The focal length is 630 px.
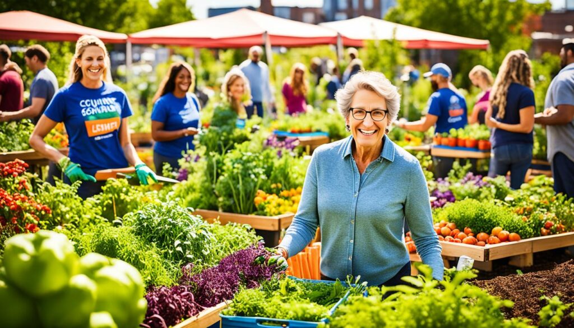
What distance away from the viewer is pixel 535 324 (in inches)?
111

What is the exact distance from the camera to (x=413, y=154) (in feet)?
28.0

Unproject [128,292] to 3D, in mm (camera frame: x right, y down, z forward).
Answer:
(-440, 357, 1760)

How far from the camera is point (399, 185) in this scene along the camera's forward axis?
2910mm

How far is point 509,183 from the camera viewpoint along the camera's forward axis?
6.66 m

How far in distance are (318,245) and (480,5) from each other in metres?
25.9

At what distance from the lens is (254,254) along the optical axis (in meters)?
3.05

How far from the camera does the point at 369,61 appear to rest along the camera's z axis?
1352 cm

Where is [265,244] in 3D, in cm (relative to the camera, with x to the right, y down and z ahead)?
(-19, 70, 555)

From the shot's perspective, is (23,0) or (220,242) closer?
(220,242)

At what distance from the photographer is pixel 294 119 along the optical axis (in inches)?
438

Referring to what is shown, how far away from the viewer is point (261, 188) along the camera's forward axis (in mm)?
5840

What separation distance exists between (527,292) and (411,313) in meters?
1.89

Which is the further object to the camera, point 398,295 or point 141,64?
point 141,64

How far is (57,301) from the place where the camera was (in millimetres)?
1662

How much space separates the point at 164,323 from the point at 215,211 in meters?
3.31

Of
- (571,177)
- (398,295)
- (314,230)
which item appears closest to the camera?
(398,295)

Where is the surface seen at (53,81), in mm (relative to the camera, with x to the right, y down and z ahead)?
(-2853, -1007, 7758)

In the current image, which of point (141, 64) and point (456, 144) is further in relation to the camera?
point (141, 64)

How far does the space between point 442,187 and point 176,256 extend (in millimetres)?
3709

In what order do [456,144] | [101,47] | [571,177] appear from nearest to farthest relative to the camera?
[101,47] < [571,177] < [456,144]

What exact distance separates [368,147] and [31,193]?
2429mm

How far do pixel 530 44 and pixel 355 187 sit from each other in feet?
92.0
